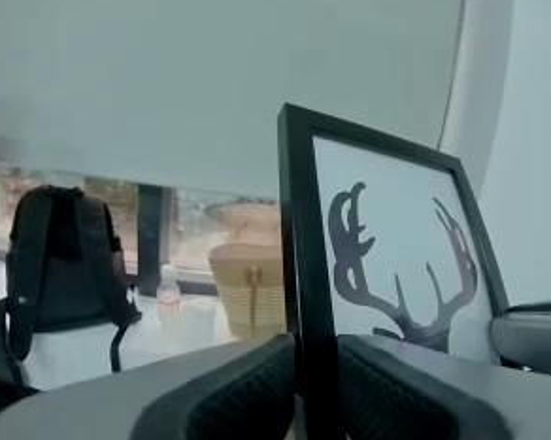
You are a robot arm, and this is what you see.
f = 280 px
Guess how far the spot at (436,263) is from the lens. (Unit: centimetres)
14.3 centimetres

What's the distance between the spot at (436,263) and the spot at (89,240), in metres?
0.825 metres

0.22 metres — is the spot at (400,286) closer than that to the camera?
yes

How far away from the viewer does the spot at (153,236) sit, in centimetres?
85.1 centimetres

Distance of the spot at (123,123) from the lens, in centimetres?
69.8 centimetres

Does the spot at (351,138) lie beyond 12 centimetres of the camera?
yes

